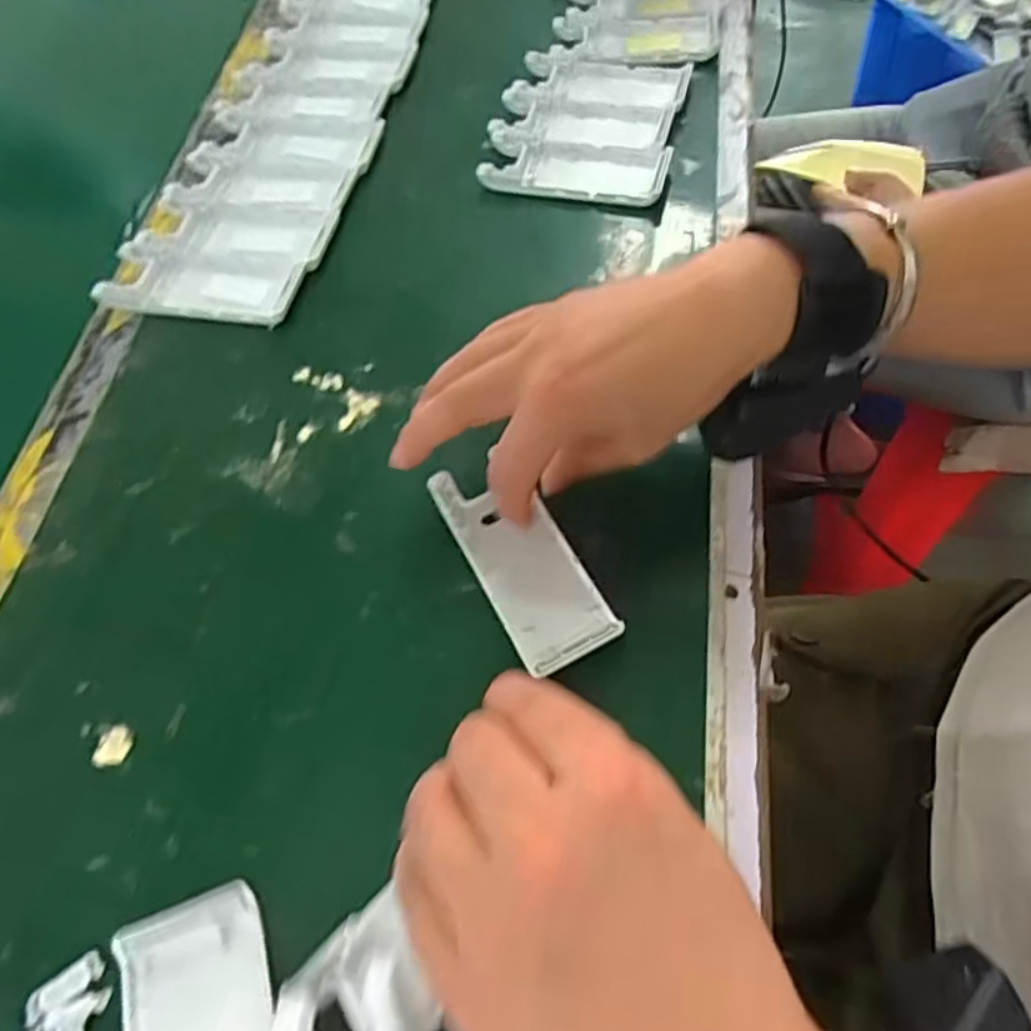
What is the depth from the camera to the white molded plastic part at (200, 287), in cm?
40.2
